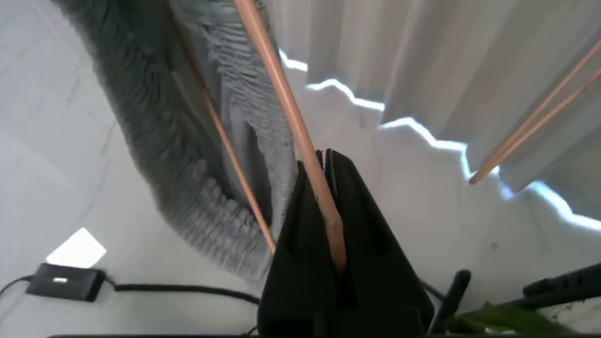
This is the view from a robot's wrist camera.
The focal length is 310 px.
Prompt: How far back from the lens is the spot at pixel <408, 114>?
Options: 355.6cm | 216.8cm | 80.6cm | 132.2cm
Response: 132.2cm

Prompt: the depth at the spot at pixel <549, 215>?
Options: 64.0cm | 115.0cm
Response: 115.0cm

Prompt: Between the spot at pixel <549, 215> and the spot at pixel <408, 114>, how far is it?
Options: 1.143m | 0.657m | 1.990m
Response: 0.657m

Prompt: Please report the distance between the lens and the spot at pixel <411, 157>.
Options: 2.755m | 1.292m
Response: 1.292m

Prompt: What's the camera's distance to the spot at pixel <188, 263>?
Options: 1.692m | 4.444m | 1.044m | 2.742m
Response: 1.044m

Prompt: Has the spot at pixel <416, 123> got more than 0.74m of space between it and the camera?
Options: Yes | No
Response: Yes

